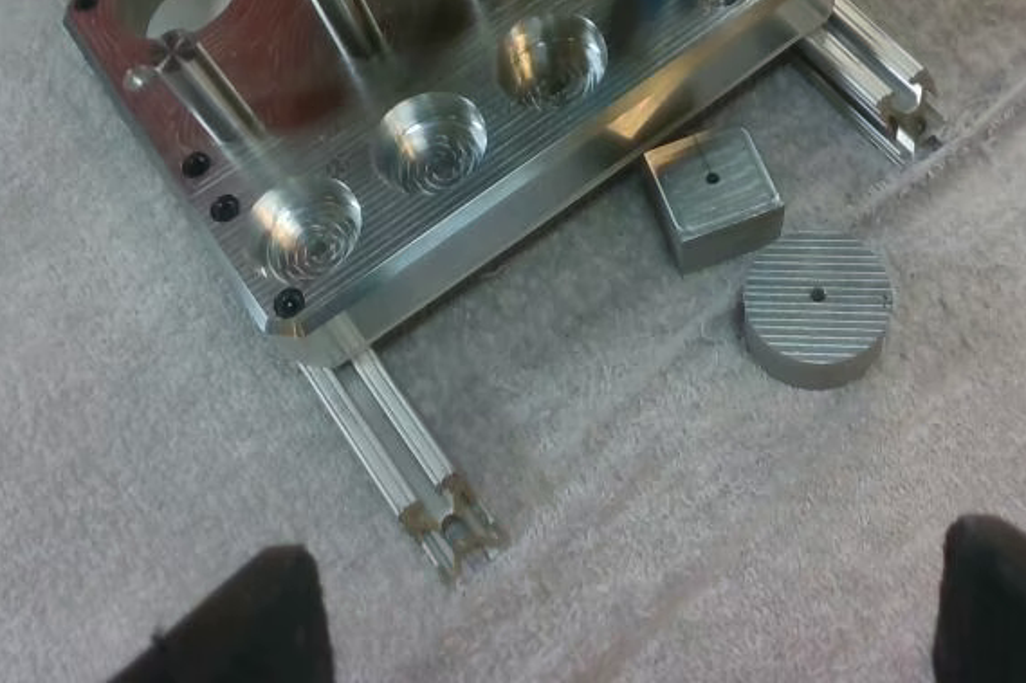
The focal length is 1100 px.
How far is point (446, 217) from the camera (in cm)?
37.1
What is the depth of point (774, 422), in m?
0.384
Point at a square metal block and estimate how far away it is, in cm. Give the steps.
Pixel: (713, 193)
Edge pixels: (692, 134), (738, 257)
Span in pixels = sqrt((738 - 692)**2 + (257 - 134)**2) = 131 px
Actual span ~ 4.8 cm
Depth = focal length * actual span / span in pixels = 1100 * 4.8 / 131 = 40.3 cm
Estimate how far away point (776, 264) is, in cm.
37.9
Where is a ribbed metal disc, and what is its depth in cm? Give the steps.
Pixel: (815, 307)
Edge pixels: (817, 231), (817, 388)
Span in pixels = 388 - 231 = 157 px
Actual span ~ 5.4 cm
Depth = focal length * actual span / span in pixels = 1100 * 5.4 / 157 = 37.8 cm
